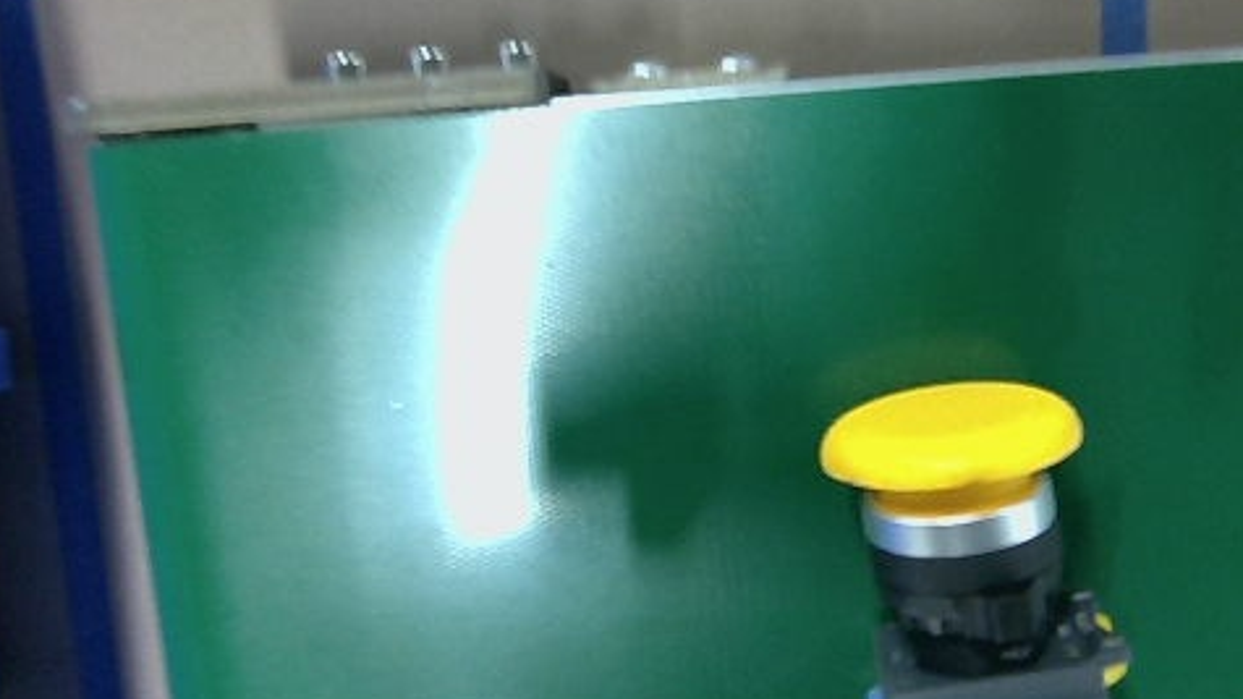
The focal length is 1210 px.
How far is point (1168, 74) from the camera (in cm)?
20.8
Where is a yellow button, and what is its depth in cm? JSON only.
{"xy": [940, 438], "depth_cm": 20.0}
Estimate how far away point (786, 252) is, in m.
0.211
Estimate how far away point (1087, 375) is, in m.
0.215
